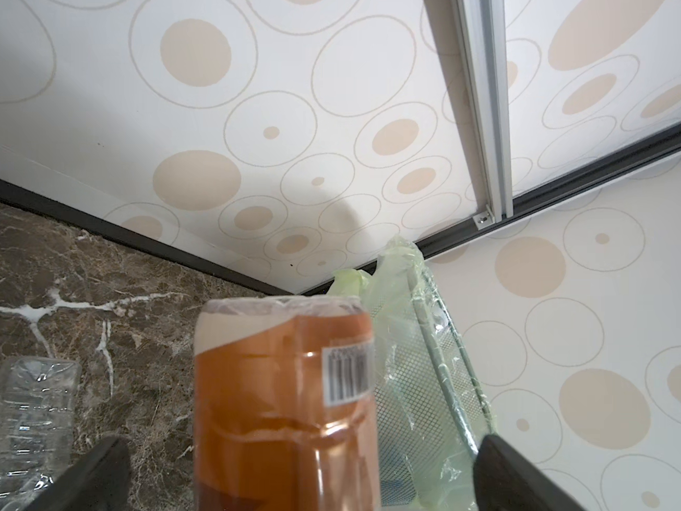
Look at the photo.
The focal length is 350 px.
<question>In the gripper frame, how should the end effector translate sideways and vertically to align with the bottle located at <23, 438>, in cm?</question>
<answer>Left by 18.8 cm, then down by 12.4 cm.</answer>
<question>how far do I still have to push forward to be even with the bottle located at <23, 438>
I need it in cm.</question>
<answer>About 10.4 cm.</answer>
